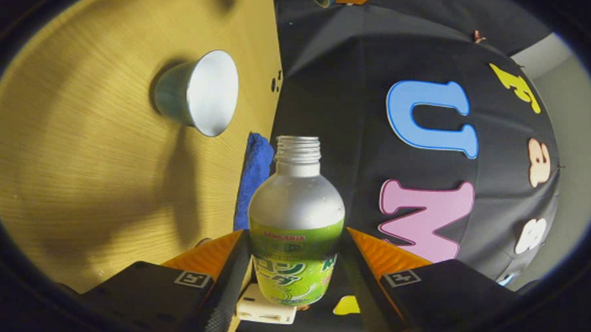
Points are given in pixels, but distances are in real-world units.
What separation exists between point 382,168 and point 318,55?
1.312ft

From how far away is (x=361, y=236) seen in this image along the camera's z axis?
12.7cm

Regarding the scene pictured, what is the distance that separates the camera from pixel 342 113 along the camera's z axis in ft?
1.868

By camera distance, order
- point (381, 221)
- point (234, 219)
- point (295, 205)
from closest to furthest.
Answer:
point (295, 205) < point (234, 219) < point (381, 221)

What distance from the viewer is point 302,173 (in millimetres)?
122

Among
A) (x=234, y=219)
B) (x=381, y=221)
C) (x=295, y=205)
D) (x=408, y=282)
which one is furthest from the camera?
(x=381, y=221)

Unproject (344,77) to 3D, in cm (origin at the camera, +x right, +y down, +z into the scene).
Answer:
(13.9, -28.1, 53.1)

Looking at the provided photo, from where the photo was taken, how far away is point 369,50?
0.516 metres

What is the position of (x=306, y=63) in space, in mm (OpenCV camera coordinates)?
(31, -326, 527)

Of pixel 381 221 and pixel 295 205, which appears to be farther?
pixel 381 221

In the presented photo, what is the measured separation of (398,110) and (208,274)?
0.598 metres

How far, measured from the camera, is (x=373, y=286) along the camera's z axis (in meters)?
0.076

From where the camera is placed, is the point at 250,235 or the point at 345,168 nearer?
the point at 250,235

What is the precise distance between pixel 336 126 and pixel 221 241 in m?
0.524

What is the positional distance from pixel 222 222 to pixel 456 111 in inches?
27.08

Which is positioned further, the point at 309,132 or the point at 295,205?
the point at 309,132

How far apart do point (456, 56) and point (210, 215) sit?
0.910 meters

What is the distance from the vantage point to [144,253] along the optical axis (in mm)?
132

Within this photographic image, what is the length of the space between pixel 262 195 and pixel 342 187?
1.570 feet

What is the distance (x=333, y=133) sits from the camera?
588 mm

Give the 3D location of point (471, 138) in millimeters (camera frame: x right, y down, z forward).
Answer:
(543, -85, 472)

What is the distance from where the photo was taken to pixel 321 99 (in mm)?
572

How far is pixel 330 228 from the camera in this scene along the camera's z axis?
11.8 centimetres
